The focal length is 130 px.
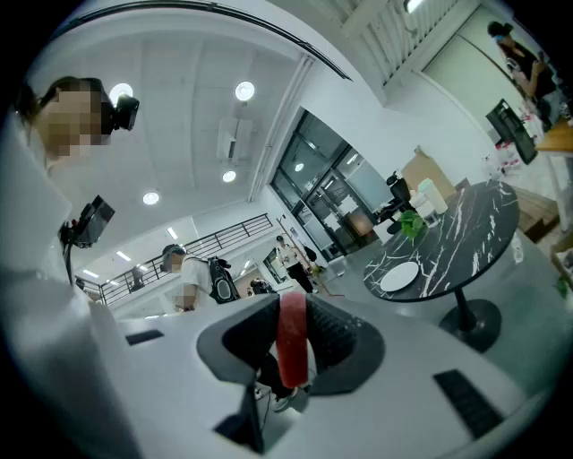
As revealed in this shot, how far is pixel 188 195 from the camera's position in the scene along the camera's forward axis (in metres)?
4.572

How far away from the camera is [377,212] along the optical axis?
3139 mm

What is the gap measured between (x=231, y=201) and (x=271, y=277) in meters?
3.907

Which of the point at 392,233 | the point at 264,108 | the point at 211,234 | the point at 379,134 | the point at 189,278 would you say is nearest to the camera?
the point at 189,278

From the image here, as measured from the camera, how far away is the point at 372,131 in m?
2.393

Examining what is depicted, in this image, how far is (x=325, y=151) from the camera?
3740 mm

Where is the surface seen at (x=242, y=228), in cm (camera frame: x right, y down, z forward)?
(-194.2, 1.7, 543.9)

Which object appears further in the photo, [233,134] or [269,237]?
[269,237]

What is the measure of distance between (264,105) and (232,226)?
452.3cm

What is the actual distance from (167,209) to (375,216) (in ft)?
23.701

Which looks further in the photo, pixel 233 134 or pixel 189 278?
pixel 233 134

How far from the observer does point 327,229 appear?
4.806m

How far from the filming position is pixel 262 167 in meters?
5.072

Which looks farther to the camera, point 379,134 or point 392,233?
point 379,134

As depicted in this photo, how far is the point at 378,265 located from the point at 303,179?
14.906 feet

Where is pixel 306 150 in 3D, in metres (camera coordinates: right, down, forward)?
(0.589, -2.609, 4.180)

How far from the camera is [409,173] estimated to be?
2.115 meters

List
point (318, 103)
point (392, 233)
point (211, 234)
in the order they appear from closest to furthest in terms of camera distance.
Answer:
point (392, 233) < point (318, 103) < point (211, 234)

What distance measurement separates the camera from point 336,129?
117.02 inches

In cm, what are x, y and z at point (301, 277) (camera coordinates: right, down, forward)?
(29.7, 121.5, 319.4)

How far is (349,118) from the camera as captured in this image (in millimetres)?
2596

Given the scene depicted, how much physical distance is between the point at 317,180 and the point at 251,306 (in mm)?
4600

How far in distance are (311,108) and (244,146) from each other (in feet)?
8.374
